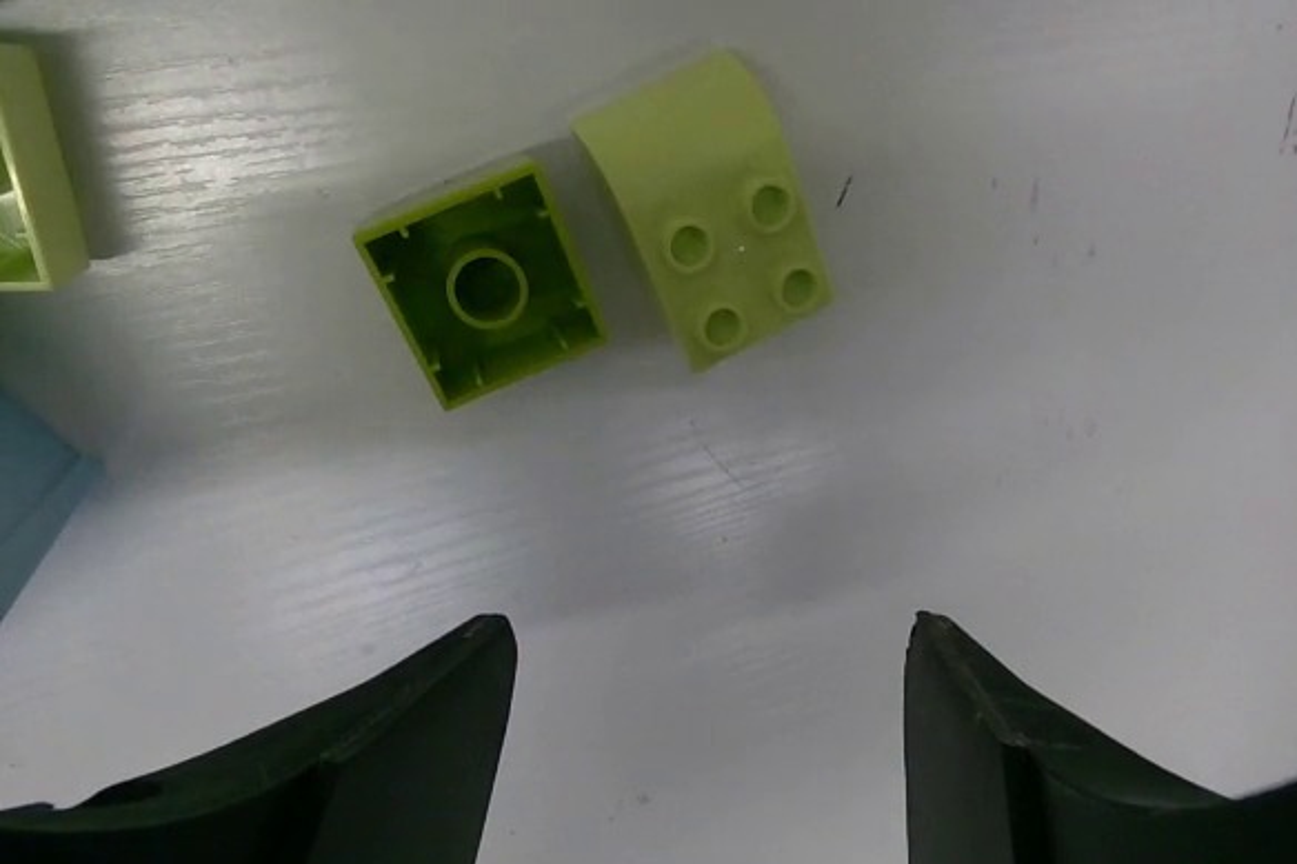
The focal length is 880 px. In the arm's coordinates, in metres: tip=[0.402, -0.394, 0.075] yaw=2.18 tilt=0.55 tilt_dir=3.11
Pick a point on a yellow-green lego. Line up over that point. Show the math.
Yellow-green lego: pixel (694, 161)
Spot straight below the gripper: (602, 517)
Error right in the image ≈ 0.015 m
Error up in the image ≈ 0.074 m
Image right, in the arm's axes = (cos(yaw), sin(yaw)) = (cos(2.18), sin(2.18)) = (-0.572, 0.820)
Image up, in the arm's axes = (-sin(yaw), cos(yaw)) = (-0.820, -0.572)
Move = error right · image right + error up · image up = 0.015 · (-0.572, 0.820) + 0.074 · (-0.820, -0.572) = (-0.069, -0.030) m
Goal = tip + move = (0.402, -0.394) + (-0.069, -0.030) = (0.333, -0.424) m
Distance to move = √((-0.069)² + (-0.030)²) = 0.075 m
Lined up to begin with (within 0.02 m)? 0.075 ≥ 0.02, so no
